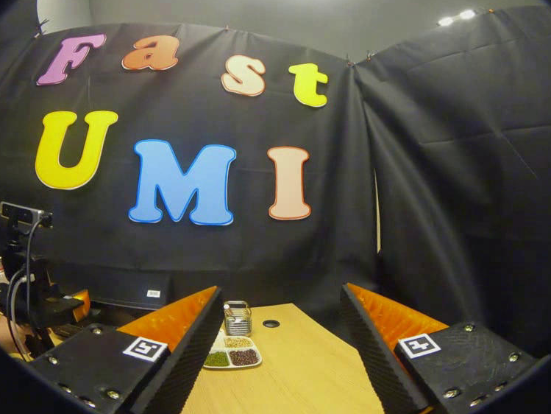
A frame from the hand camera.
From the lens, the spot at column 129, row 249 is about 0.636 metres away.
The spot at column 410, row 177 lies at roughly 0.856 metres from the camera.
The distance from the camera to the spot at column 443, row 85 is 0.676 metres.
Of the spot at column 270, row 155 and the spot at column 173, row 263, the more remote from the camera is the spot at column 270, row 155.
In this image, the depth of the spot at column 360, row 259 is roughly 0.927 metres.
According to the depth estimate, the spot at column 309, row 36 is 1.046 metres from the camera.
